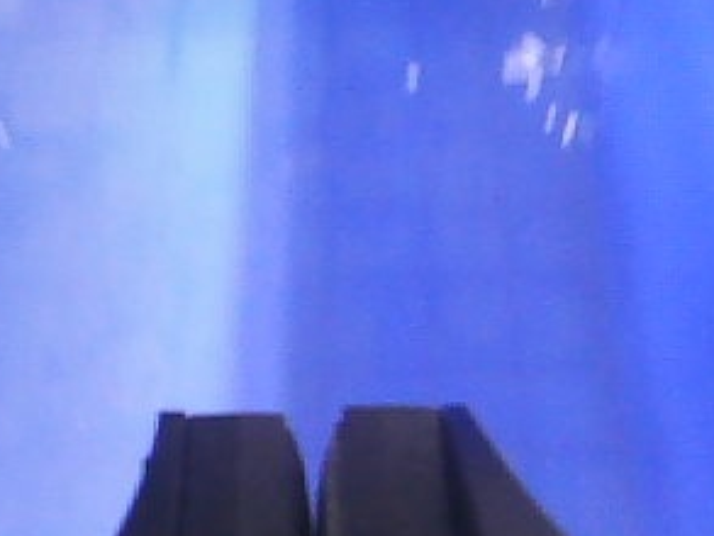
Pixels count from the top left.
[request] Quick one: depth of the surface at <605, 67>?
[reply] 44.6 centimeters.
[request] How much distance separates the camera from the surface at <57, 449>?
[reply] 38.5 centimeters.
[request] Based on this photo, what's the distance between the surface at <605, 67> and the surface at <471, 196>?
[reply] 7.0 centimeters.
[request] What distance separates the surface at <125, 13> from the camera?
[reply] 48.8 centimeters.
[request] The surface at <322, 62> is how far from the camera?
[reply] 47.4 centimeters.
